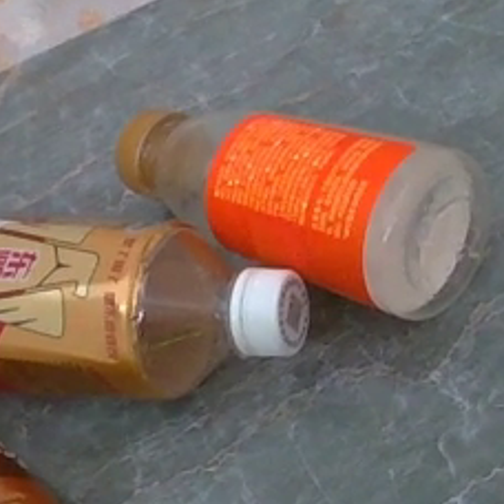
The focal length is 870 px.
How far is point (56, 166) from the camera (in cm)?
46.4
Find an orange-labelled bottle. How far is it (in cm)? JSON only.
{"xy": [374, 217], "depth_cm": 26.8}
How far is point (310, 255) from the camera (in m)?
0.289
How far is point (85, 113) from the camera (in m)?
0.482
